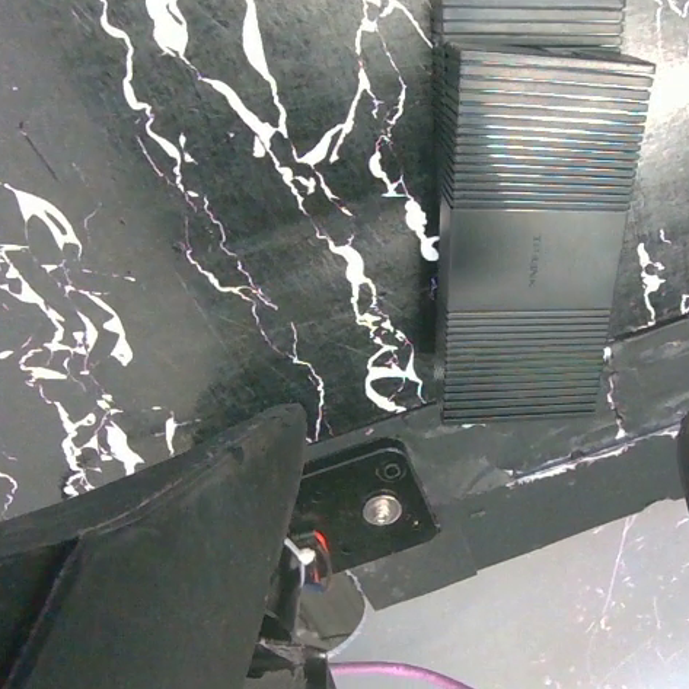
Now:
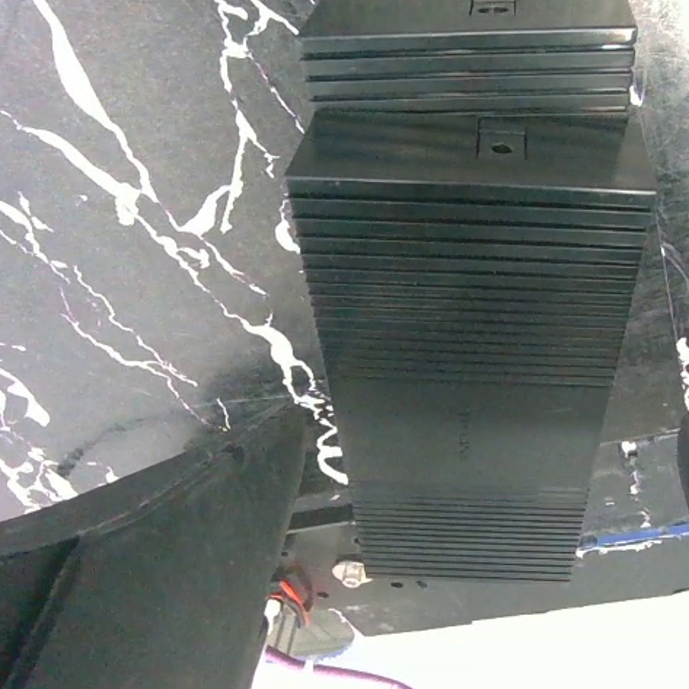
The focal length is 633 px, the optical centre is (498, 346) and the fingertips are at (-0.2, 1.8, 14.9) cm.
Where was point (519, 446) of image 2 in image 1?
[571, 264]
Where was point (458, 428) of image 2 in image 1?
[532, 252]
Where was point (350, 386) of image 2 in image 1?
[469, 216]
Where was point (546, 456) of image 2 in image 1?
[590, 276]
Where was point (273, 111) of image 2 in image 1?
[385, 69]
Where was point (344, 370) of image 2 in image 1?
[463, 202]
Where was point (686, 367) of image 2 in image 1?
[645, 269]
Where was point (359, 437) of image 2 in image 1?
[466, 265]
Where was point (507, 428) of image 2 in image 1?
[566, 249]
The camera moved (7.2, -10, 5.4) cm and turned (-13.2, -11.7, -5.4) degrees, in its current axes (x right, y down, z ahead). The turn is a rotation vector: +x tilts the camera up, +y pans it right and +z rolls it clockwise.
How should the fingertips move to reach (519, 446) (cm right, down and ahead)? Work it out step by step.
Match in image 1: (571, 264)
Lens distortion: small
Corrected for the turn = (571, 264) rotated by (13.2, 11.7, 5.4) degrees = (732, 115)
Parallax in y = 115 - 446 = -331 px
Pixels from centre = 115 - 346 = -231 px
Depth = (focal length × move down - pixels from centre × move ahead) / parallax = (633 × (-10) - (-231) × 5.4) / (-331) = (-6330 - (-1247.4)) / (-331) = -5082.6 / (-331) = 15.4 cm
Right of the camera = (x - centre x) × depth / focal length = (519 - 498) × 15.4 / 633 = 0.5 cm
Down from the camera = (y - centre y) × depth / focal length = (446 - 346) × 15.4 / 633 = 2.4 cm
Offset = (right, down, depth) - fingertips = (0.5, 2.4, 15.4) - (-0.2, 1.8, 14.9) = (0.7, 0.6, 0.5) cm
If I closed now, would that point be between the fingertips? yes
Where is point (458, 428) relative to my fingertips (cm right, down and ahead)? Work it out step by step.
Match in image 1: (532, 252)
Lens distortion: small
Corrected for the turn = (532, 252) rotated by (13.2, 11.7, 5.4) degrees = (689, 99)
Parallax in y = 99 - 428 = -329 px
Pixels from centre = 99 - 346 = -247 px
Depth = (focal length × move down - pixels from centre × move ahead) / parallax = (633 × (-10) - (-247) × 5.4) / (-329) = (-6330 - (-1333.8)) / (-329) = -4996.2 / (-329) = 15.2 cm
Right of the camera = (x - centre x) × depth / focal length = (458 - 498) × 15.2 / 633 = -1.0 cm
Down from the camera = (y - centre y) × depth / focal length = (428 - 346) × 15.2 / 633 = 2.0 cm
Offset = (right, down, depth) - fingertips = (-1.0, 2.0, 15.2) - (-0.2, 1.8, 14.9) = (-0.8, 0.2, 0.3) cm
If I closed now, would that point be between the fingertips? yes
